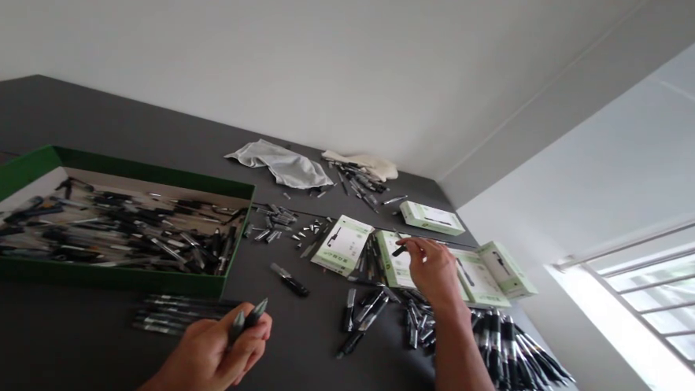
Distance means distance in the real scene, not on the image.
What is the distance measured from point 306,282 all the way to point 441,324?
7.92 inches

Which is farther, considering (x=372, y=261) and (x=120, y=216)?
(x=372, y=261)

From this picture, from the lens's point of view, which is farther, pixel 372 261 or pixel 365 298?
pixel 372 261

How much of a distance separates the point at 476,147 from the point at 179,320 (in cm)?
94.6

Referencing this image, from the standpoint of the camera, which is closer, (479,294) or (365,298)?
(365,298)

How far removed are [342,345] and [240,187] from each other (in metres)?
0.343

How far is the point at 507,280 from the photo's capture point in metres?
0.491

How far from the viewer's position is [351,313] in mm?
335

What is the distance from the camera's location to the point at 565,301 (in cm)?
153.5

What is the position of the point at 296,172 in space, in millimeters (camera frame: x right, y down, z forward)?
(-128, -72, 608)

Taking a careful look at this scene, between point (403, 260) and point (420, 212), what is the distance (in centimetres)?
21.0

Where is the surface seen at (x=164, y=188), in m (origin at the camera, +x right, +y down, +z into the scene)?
(-0.337, -0.018, 0.422)

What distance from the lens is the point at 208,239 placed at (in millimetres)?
348

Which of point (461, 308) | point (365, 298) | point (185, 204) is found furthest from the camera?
point (185, 204)

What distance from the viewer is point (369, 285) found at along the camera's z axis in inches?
15.57

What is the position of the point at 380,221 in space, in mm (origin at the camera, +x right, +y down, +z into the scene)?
(74, 83, 571)

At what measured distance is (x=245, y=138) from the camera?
711 millimetres

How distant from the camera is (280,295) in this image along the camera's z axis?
335mm

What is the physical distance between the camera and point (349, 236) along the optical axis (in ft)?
1.522

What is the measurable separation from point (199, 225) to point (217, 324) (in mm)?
262

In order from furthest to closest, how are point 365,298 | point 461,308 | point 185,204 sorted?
point 185,204, point 365,298, point 461,308

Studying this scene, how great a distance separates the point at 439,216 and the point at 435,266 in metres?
0.316

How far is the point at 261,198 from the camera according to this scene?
19.63 inches
